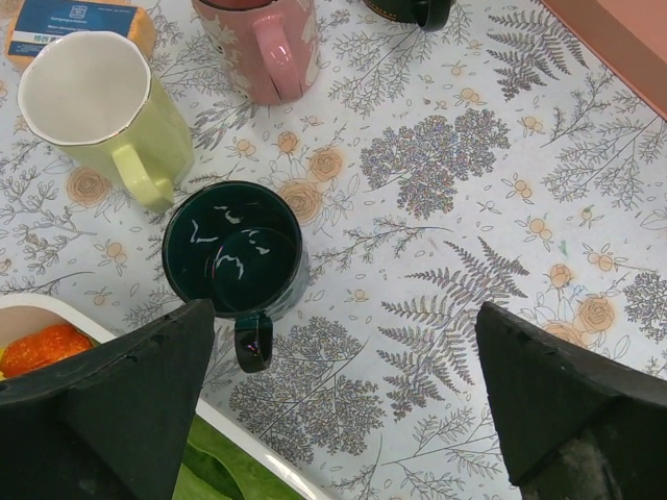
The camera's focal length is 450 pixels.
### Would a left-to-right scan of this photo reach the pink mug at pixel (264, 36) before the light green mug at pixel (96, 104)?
No

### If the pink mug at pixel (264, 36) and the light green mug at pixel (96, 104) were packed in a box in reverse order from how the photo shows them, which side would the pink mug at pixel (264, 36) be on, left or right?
Left

